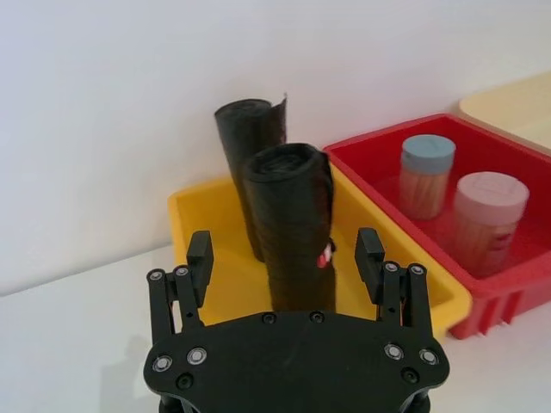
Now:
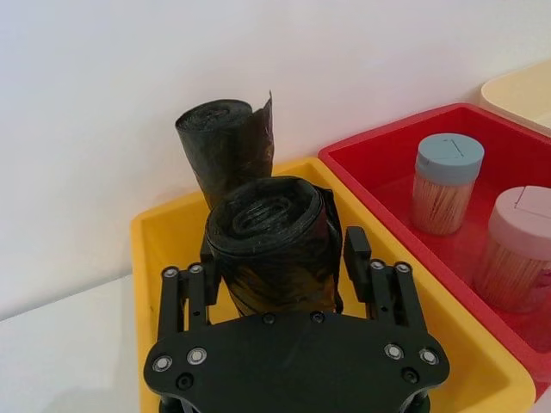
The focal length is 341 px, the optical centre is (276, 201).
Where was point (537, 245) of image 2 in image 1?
[486, 212]
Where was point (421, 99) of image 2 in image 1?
[410, 109]
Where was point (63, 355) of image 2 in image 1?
[110, 304]
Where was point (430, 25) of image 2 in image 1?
[416, 48]
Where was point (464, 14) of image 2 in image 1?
[445, 40]
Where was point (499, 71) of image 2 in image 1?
[478, 88]
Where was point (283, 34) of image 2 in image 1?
[297, 53]
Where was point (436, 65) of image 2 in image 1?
[422, 81]
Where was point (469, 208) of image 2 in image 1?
[448, 199]
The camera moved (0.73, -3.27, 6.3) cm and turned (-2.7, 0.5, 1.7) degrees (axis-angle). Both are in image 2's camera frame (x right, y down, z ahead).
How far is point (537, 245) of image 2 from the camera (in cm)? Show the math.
In image 1: (486, 212)
Lens distortion: small
With the camera's turn undone = (486, 212) rotated by (2.7, -0.5, -1.7) degrees = (482, 190)
Disparity in x = 482 − 537 = -55 px
Pixels from centre = 482 − 276 = 206 px
Depth = (focal length × move right − pixels from centre × move ahead) ÷ disparity = (341 × 0.73 − 206 × 6.3) ÷ (-55) = (248.93 − 1297.8) ÷ (-55) = -1048.87 ÷ (-55) = 19.1 cm
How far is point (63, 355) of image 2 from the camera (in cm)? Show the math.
In image 1: (110, 304)
Lens distortion: small
With the camera's turn undone = (110, 304) rotated by (2.7, -0.5, -1.7) degrees = (111, 292)
Disparity in y = 292 − 355 = -63 px
Pixels from centre = 292 − 201 = 91 px
Depth = (focal length × move down − pixels from centre × move ahead) ÷ disparity = (341 × (-3.27) − 91 × 6.3) ÷ (-63) = (-1115.07 − 573.3) ÷ (-63) = -1688.37 ÷ (-63) = 26.8 cm
